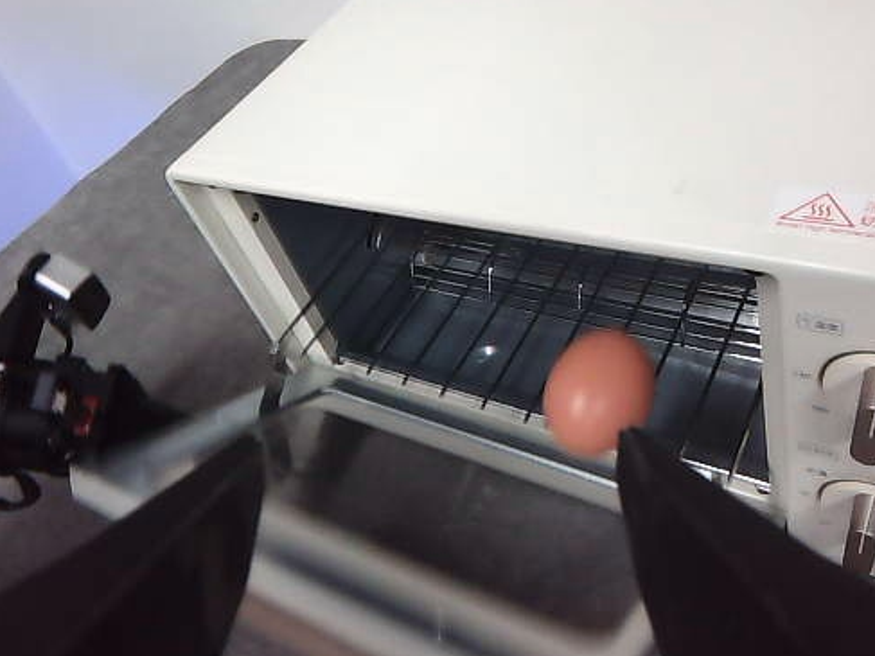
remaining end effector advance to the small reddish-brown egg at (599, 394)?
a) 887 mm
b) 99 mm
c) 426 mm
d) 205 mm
d)
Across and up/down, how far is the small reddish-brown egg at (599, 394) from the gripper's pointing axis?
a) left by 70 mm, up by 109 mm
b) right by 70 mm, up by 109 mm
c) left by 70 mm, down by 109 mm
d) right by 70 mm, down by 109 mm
d)
